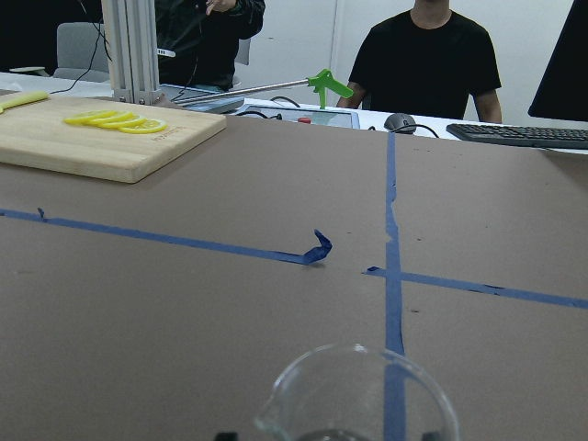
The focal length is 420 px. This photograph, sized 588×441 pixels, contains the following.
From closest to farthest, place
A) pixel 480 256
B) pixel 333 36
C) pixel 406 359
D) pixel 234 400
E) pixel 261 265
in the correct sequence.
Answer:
1. pixel 234 400
2. pixel 406 359
3. pixel 261 265
4. pixel 480 256
5. pixel 333 36

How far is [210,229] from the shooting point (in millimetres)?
330

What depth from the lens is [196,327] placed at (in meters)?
0.23

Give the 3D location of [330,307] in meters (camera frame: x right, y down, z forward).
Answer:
(0.021, 0.053, 0.253)

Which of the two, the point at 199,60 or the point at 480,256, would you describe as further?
the point at 199,60

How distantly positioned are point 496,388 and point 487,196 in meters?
0.27

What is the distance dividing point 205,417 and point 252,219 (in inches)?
7.50

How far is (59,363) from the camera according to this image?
20.0cm

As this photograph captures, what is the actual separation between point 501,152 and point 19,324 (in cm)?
58.5

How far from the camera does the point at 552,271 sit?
309mm

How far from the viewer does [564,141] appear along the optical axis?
41.39 inches

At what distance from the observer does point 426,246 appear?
0.33m

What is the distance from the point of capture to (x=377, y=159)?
521 millimetres

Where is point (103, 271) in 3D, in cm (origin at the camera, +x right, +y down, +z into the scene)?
(-12.2, 3.3, 26.9)

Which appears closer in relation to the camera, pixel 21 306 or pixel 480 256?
pixel 21 306

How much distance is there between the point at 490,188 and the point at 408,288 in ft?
0.78

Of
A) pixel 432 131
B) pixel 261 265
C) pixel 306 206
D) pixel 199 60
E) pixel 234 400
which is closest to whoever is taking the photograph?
pixel 234 400

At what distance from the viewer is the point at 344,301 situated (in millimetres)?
259

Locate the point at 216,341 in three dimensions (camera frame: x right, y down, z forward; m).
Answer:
(-0.041, 0.064, 0.221)

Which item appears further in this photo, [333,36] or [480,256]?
[333,36]

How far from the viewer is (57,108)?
1.853 feet

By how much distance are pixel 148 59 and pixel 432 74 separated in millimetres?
1238

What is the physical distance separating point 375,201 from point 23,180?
0.33 meters
